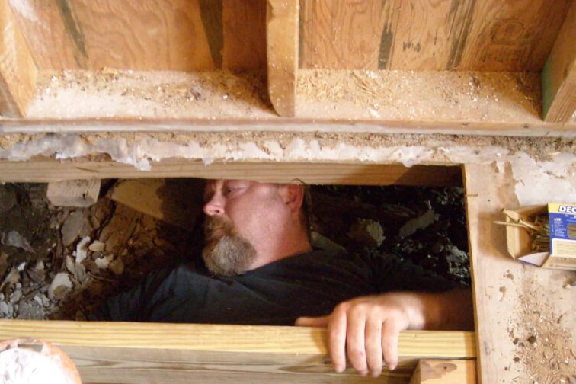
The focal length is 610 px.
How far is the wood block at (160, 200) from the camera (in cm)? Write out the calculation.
Opposite edges: (106, 196), (202, 203)
Physical size ≈ 31.6 cm
Size in pixels = √((202 - 106)² + (203 - 196)²) = 96 px
Depth = focal length × physical size / size in pixels = 610 × 31.6 / 96 = 200.8 cm
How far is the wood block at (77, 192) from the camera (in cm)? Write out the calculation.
Opposite edges: (46, 193), (99, 193)
Physical size ≈ 13.8 cm
Size in pixels = 99 - 46 = 53 px
Depth = focal length × physical size / size in pixels = 610 × 13.8 / 53 = 158.8 cm
